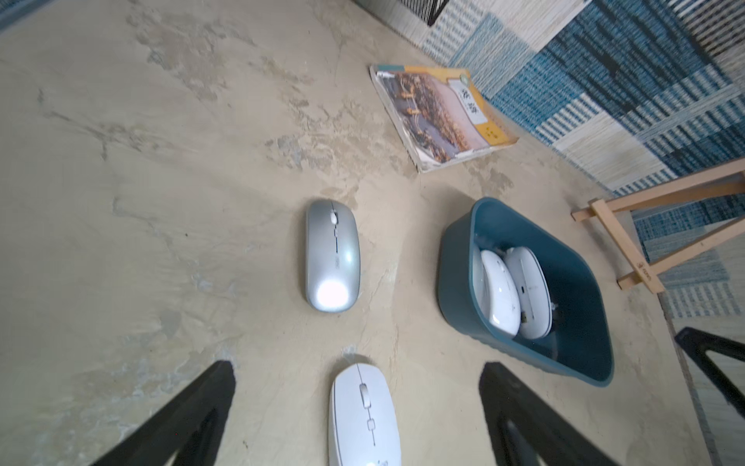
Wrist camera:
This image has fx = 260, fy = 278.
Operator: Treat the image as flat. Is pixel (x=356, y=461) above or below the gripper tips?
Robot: below
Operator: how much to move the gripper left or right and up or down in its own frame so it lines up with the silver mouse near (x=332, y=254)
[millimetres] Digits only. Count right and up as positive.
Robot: -27, -47
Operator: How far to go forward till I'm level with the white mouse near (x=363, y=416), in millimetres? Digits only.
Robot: 59
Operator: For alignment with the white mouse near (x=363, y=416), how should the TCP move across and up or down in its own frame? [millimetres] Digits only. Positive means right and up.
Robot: 2, -132
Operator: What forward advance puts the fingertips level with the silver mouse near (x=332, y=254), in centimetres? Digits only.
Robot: 14.7
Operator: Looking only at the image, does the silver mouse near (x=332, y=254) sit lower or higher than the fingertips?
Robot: higher
